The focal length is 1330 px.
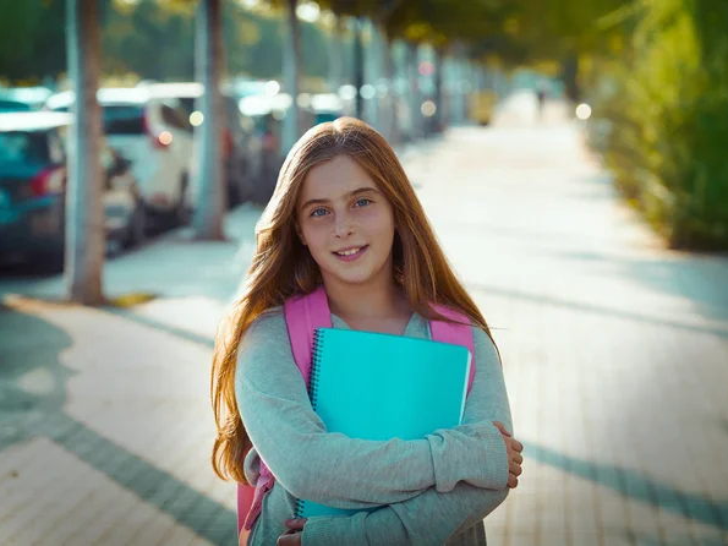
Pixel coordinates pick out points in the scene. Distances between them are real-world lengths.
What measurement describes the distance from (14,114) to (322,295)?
39.3 ft

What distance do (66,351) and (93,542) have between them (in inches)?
163

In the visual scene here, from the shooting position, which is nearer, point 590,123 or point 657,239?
point 657,239

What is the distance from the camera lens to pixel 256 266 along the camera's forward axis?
3.05 meters

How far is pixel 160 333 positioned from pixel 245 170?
37.5 ft

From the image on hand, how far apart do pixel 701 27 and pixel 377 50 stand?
21934mm

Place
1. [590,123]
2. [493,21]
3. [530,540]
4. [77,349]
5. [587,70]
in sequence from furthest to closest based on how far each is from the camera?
[587,70]
[493,21]
[590,123]
[77,349]
[530,540]

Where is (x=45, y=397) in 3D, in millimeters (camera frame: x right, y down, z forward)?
(-1892, 738, 7891)

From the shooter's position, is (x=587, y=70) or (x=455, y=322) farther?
(x=587, y=70)

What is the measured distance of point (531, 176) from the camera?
93.2ft

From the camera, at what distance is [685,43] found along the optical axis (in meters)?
15.1

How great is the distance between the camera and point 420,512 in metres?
2.67

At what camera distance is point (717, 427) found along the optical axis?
7.29 meters

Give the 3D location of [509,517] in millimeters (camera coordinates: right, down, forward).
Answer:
(623, 1045, 5679)

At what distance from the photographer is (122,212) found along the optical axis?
49.7ft

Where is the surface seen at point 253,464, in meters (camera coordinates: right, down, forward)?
(-0.25, 0.43, 2.99)

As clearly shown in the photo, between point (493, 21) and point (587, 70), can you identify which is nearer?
point (493, 21)

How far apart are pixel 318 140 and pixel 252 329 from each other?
1.43ft

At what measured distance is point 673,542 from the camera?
529 cm

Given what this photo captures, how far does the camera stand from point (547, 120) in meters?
71.6

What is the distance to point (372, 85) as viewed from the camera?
35031 millimetres

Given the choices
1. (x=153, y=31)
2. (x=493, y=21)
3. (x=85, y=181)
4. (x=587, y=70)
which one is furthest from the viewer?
(x=153, y=31)

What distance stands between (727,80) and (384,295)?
1245 centimetres
